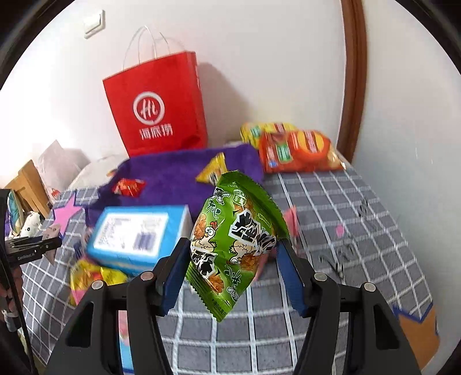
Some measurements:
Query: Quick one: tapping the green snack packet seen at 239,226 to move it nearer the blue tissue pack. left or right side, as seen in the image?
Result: Right.
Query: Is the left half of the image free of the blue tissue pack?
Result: No.
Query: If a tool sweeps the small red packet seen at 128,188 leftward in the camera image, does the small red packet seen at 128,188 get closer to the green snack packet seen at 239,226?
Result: No.
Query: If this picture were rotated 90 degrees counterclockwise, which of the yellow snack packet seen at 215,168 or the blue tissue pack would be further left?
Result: The yellow snack packet.
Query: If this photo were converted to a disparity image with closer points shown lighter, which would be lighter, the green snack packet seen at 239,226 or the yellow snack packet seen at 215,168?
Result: The green snack packet.
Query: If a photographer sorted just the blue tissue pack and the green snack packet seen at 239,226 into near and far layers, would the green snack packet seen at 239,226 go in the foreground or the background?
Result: The foreground.
